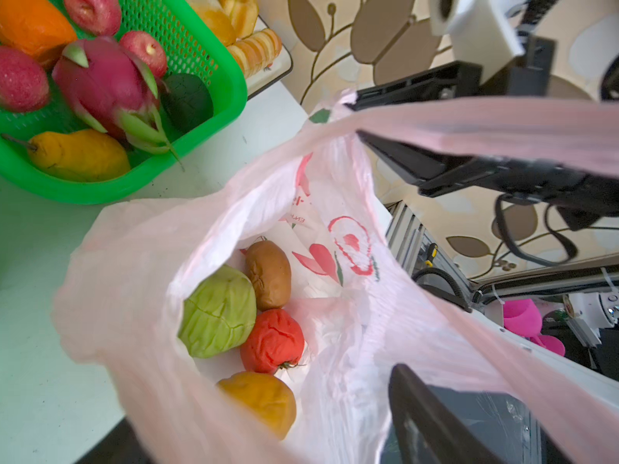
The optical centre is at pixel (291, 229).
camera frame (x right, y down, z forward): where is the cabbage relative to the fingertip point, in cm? [-6.8, 2.0, 14.7]
